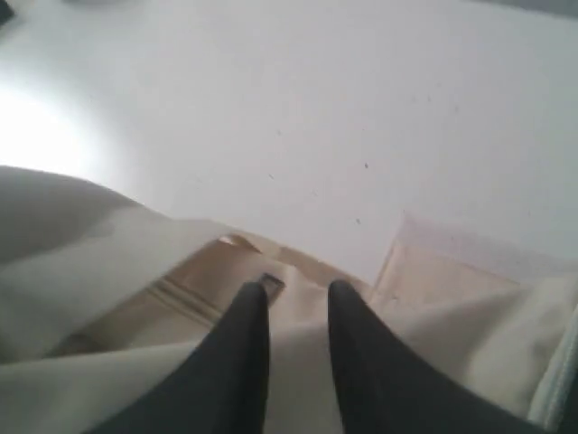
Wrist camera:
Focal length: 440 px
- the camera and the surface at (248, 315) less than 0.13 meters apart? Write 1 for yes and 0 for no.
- 1
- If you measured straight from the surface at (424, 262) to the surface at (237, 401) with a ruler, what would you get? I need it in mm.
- approximately 215 millimeters
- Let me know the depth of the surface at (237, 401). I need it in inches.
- approximately 2.7 inches
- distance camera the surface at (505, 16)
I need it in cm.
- approximately 38.2 centimeters
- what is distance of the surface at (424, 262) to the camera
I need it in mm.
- approximately 265 millimeters
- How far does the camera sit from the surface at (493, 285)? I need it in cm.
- approximately 24.6 centimeters
